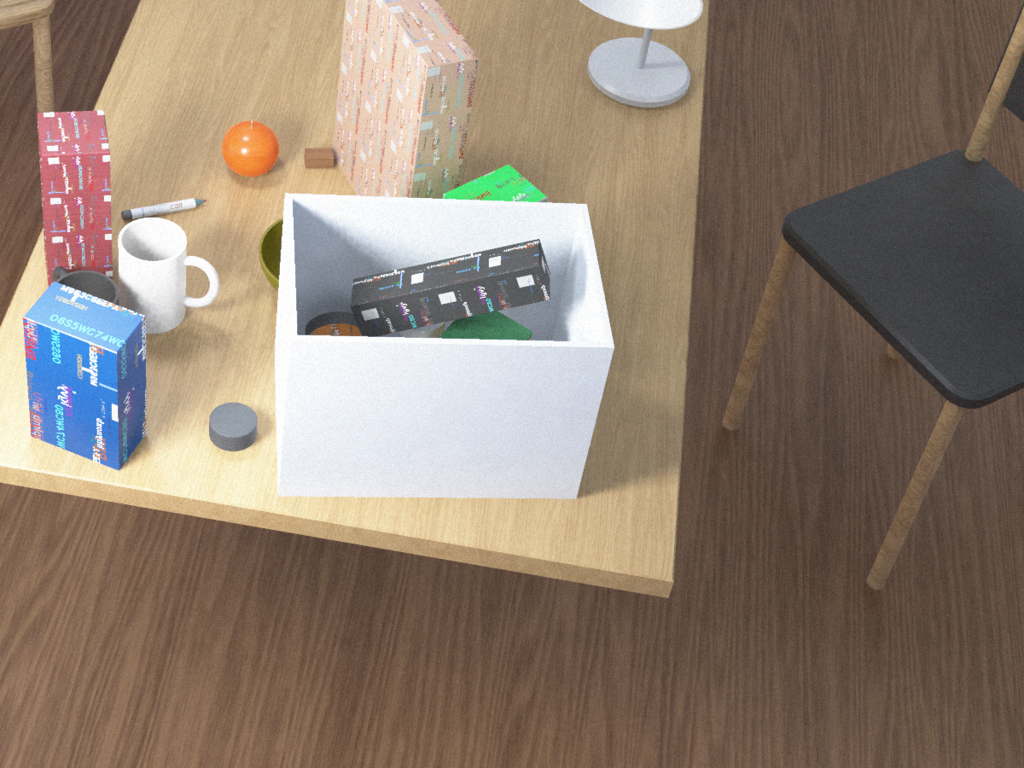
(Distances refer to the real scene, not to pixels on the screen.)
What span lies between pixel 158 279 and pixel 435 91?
34.3 cm

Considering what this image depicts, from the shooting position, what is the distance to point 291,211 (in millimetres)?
1828

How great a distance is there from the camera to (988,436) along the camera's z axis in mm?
3287

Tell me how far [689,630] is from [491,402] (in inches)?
47.36

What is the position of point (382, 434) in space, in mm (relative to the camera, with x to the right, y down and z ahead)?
(-124, 49, 1817)

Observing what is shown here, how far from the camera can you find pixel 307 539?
292.8 centimetres

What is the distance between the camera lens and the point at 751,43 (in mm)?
3992

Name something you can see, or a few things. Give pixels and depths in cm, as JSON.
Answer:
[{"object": "box", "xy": [403, 99], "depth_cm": 199.0}]

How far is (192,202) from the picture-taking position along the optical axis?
6.983ft

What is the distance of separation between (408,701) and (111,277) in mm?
976

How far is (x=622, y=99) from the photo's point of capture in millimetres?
2366

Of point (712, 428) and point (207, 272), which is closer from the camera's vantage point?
point (207, 272)

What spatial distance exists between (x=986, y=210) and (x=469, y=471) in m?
1.404

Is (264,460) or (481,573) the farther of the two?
(481,573)

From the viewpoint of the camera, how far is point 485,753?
8.881 ft

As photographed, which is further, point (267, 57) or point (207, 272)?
point (267, 57)

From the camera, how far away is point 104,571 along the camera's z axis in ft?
9.298

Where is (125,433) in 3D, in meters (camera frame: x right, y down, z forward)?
(-0.375, 0.049, 1.842)
